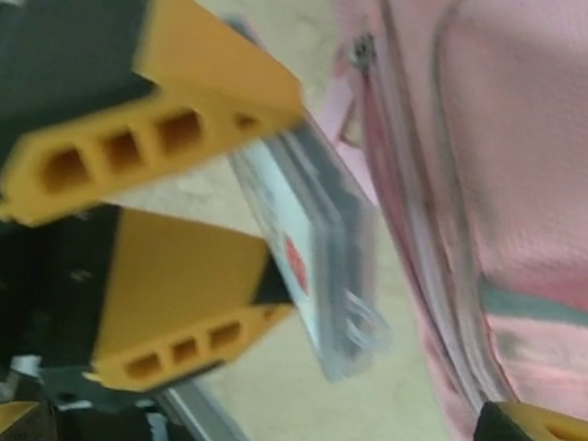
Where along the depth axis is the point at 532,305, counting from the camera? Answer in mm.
150
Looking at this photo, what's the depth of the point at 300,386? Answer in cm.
34.0
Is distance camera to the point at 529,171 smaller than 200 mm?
Yes
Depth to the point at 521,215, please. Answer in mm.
155
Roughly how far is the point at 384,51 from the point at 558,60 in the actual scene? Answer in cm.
7.4
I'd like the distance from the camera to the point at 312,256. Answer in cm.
12.2
